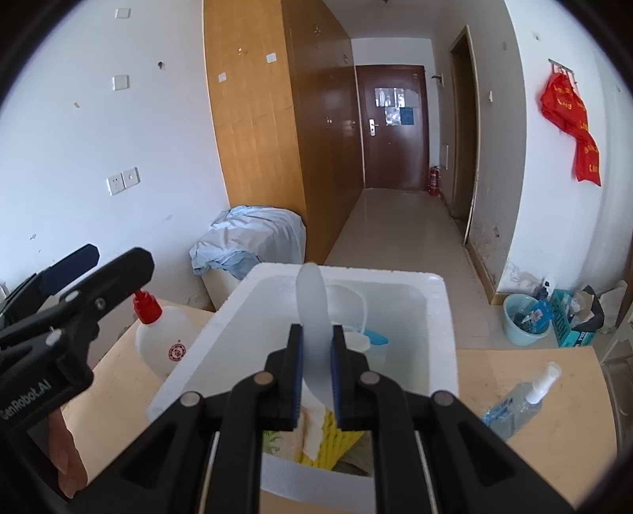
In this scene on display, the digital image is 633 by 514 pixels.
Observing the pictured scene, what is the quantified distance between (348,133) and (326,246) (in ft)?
4.769

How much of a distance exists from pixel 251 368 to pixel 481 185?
2.005m

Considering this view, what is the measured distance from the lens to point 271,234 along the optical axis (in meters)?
1.279

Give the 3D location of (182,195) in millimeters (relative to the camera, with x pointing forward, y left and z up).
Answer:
(1192, 775, 423)

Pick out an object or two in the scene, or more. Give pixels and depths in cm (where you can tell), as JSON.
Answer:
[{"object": "wooden table", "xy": [515, 442]}, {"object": "blue basin", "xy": [526, 316]}, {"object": "yellow cloth", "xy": [335, 439]}, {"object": "clear spray bottle", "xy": [518, 404]}, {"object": "white foam box", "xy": [431, 299], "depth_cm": 16.6}]

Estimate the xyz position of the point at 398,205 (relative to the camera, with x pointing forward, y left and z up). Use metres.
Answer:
(2.908, -1.034, 0.810)

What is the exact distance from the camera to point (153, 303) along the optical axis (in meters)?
0.197

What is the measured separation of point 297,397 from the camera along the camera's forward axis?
77 mm

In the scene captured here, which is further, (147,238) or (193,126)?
(193,126)

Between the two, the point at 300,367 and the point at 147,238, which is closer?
the point at 300,367

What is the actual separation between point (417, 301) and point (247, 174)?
1521 millimetres

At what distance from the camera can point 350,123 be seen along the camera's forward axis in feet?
8.186

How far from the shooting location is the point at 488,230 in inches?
55.33

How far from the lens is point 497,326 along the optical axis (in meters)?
1.131

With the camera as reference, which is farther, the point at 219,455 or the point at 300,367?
the point at 300,367

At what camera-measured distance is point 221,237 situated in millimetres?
1309

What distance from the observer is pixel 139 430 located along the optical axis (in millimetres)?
212

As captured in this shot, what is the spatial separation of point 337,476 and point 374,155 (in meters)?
3.839
